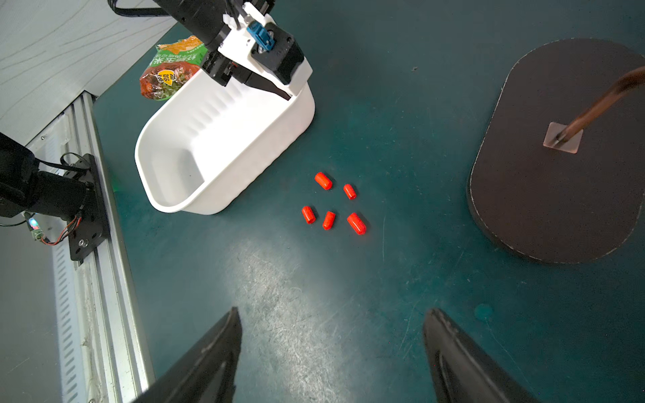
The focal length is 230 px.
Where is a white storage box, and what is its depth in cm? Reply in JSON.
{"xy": [218, 133], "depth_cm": 38.2}
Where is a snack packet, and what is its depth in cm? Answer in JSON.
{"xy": [173, 66], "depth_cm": 38.8}
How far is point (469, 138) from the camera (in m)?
0.262
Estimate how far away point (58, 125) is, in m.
0.545
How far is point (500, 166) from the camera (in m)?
0.225
